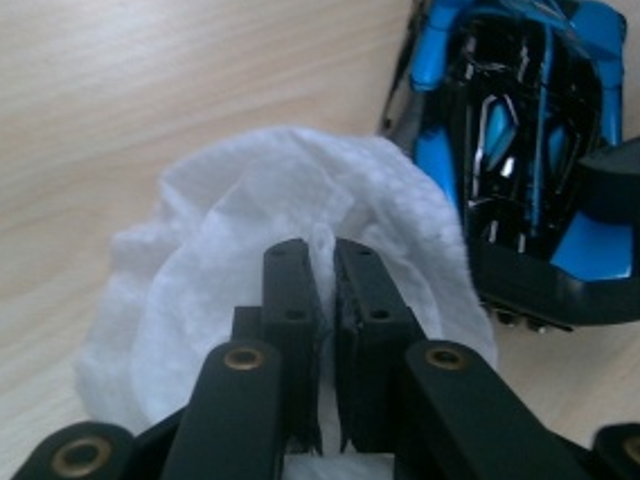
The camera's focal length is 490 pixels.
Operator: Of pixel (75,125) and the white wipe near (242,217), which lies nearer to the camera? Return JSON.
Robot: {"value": "white wipe near (242,217)"}
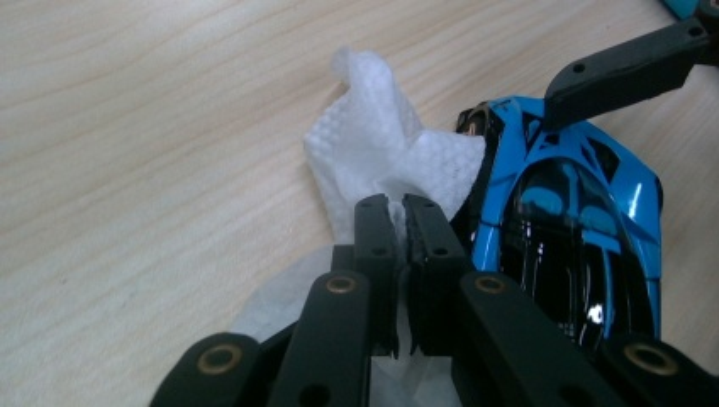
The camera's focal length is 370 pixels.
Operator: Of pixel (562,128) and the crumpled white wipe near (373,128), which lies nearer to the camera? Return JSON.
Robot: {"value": "crumpled white wipe near (373,128)"}
